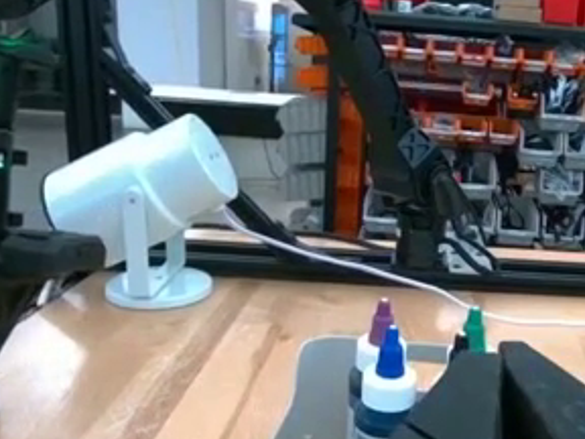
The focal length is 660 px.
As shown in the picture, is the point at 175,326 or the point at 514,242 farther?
the point at 514,242

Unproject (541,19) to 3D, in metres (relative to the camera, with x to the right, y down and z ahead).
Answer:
(0.791, -0.644, 2.030)

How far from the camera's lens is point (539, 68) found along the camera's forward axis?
6.655 ft

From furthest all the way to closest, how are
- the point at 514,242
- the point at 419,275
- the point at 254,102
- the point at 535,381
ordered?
1. the point at 254,102
2. the point at 514,242
3. the point at 419,275
4. the point at 535,381

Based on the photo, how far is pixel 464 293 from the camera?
2.329 ft

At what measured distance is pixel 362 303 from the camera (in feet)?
2.239

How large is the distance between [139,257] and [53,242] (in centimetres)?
22.6

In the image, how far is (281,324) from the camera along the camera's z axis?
2.091 feet

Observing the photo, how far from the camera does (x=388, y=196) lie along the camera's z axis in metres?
0.723

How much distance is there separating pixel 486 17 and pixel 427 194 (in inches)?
62.34

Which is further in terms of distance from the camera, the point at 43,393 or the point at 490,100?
the point at 490,100

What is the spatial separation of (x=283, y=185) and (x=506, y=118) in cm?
103.9

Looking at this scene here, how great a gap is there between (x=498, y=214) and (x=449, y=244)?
1.529 m

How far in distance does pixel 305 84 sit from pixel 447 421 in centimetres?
256.5

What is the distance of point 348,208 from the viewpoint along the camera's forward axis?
98.46 inches

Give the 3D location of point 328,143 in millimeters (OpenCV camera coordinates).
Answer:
(141, -282, 2504)

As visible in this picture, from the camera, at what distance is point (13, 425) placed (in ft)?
1.567

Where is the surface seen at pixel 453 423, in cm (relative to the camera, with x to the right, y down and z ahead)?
(1.8, 2.3, 7.1)

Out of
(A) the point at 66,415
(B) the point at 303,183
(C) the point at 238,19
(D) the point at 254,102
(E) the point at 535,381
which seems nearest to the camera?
(E) the point at 535,381

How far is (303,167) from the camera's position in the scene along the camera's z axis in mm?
2697

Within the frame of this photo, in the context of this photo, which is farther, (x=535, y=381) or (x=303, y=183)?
(x=303, y=183)

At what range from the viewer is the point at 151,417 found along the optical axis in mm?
481

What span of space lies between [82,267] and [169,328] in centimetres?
20.3
